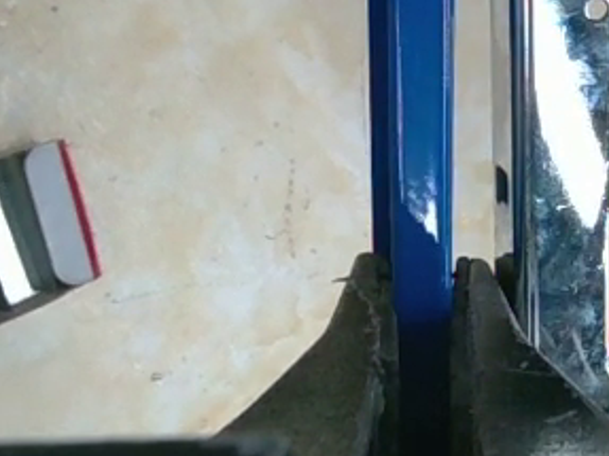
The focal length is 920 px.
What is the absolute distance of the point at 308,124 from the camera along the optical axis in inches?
12.13

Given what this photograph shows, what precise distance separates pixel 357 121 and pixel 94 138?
9.9 centimetres

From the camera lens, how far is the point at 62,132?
0.254 meters

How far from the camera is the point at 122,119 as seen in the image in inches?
10.41

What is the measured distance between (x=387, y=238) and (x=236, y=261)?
18.6 cm

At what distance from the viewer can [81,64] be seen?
256mm

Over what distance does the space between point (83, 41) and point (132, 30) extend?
0.051ft

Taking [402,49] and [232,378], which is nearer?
[402,49]

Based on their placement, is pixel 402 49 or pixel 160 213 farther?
pixel 160 213

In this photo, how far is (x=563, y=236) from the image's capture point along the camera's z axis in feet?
0.371

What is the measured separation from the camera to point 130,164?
26.6 centimetres

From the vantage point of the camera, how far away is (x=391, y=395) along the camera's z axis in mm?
98

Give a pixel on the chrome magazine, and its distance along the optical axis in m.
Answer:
(567, 141), 0.109 m

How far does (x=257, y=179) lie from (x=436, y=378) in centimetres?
19.1

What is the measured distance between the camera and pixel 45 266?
0.243 m

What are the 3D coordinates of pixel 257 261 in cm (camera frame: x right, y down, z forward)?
(-1.4, 1.0, 29.5)

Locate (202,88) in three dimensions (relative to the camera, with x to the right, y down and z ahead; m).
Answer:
(-0.030, -0.043, 0.281)

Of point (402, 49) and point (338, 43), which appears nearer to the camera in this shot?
point (402, 49)
